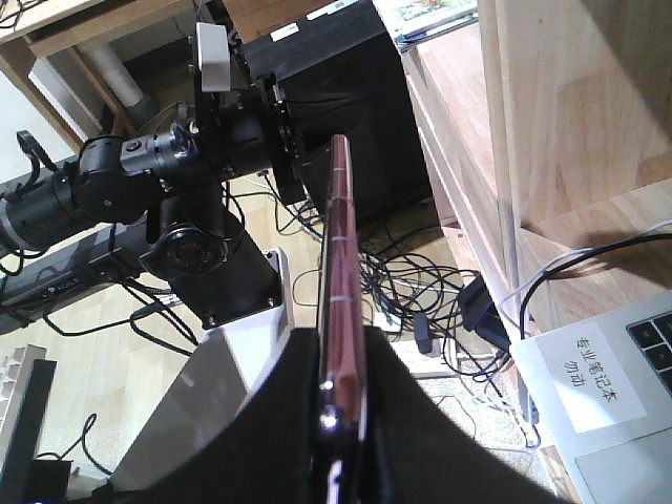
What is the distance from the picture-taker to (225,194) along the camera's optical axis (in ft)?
1.577

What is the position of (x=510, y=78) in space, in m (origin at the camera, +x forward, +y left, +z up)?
(0.382, -0.127, 0.116)

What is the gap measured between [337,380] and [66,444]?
64.39 inches

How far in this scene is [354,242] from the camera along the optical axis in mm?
133

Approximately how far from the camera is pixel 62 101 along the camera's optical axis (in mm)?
2098

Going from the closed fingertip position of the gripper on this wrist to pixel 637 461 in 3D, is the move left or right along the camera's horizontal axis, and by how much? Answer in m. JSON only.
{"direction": "right", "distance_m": 0.199}

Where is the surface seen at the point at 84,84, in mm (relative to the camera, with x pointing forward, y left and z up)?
(2261, 1092, 661)

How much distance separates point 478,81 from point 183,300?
0.456 metres

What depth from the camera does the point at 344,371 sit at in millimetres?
93

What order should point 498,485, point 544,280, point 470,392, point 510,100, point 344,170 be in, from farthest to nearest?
point 470,392 → point 544,280 → point 510,100 → point 344,170 → point 498,485

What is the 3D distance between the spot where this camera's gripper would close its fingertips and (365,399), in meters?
0.031

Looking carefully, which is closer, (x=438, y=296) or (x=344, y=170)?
(x=344, y=170)

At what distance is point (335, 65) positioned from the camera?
121.0 cm

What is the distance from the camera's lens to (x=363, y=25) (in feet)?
4.032

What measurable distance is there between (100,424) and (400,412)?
1.603m

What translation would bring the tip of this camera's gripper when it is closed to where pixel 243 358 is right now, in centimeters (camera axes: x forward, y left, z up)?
(45.8, 10.4, -10.6)

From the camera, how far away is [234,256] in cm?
48.7

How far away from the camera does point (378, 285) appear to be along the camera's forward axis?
57.65 inches

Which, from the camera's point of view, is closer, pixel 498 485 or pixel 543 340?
pixel 498 485

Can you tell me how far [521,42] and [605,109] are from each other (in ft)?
0.355

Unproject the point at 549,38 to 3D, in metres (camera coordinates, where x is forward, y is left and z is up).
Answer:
(0.364, -0.148, 0.138)

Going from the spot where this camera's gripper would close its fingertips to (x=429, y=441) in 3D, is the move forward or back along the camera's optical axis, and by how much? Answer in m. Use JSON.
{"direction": "back", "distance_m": 0.048}

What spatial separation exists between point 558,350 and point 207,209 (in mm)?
306

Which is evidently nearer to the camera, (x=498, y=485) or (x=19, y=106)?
(x=498, y=485)

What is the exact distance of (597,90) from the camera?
15.89 inches

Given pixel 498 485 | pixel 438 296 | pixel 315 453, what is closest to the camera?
pixel 498 485

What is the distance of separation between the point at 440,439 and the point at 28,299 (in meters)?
0.539
